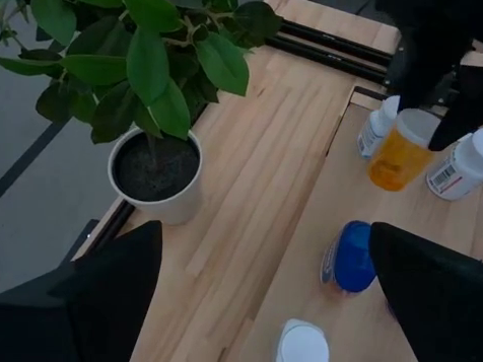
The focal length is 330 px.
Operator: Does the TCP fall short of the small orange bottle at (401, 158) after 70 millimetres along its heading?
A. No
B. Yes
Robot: B
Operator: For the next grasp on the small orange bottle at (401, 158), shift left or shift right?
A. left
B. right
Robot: B
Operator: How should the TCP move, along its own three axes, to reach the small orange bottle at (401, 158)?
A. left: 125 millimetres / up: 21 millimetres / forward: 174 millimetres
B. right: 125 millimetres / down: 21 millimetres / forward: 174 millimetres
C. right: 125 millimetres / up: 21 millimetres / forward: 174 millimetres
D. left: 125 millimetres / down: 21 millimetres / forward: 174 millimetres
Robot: B
